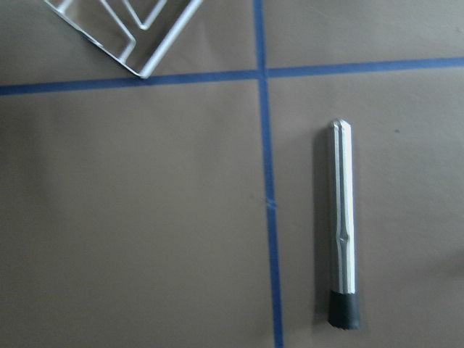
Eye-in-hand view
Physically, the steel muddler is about 21.5 cm in length.
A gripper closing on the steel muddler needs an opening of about 2.4 cm.
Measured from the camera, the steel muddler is 35.1 cm away.
